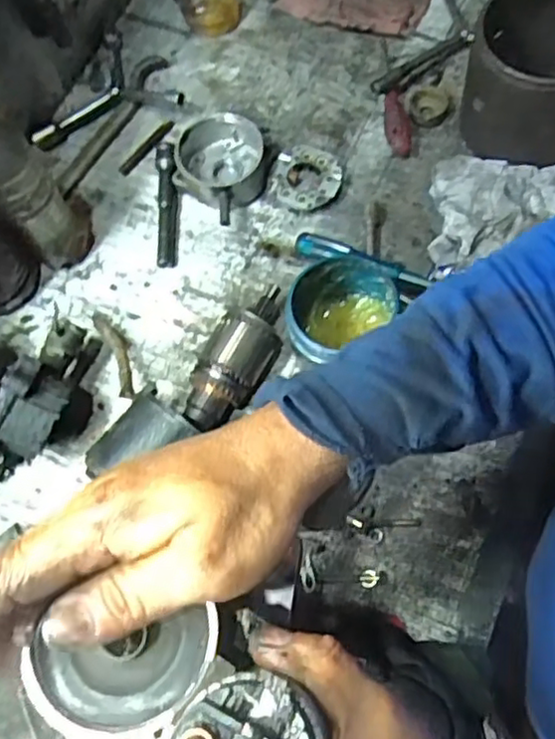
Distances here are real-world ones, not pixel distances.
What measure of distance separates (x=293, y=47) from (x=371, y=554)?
1.789 feet

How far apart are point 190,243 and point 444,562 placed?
0.384 meters

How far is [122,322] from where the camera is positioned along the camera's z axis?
64.6cm

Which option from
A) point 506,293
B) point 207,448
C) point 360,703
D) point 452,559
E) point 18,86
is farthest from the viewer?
point 18,86

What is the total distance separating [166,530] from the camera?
26.0 centimetres

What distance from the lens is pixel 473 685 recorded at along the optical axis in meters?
0.485

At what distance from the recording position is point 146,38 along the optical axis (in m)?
0.774

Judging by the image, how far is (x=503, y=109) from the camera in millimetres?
586

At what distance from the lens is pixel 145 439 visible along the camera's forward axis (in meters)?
0.516

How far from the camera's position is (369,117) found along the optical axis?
0.705 metres

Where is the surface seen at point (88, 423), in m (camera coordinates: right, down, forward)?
(-0.163, 0.051, 0.615)

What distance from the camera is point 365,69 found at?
0.725 m

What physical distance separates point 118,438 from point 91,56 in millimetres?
471

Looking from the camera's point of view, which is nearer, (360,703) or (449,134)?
(360,703)

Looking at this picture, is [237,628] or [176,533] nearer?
[176,533]

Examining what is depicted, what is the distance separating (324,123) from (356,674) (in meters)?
0.584

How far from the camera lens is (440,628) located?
1.661 ft

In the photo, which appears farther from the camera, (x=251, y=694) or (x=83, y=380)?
(x=83, y=380)

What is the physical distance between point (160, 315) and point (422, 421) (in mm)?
384

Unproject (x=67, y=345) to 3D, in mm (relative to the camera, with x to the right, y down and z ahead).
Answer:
(-171, -17, 589)

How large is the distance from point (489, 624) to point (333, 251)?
353 millimetres

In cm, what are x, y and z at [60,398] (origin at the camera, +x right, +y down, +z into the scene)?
(-17.0, 2.6, 56.2)

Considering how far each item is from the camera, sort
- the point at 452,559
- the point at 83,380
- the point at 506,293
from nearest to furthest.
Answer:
the point at 506,293 → the point at 452,559 → the point at 83,380
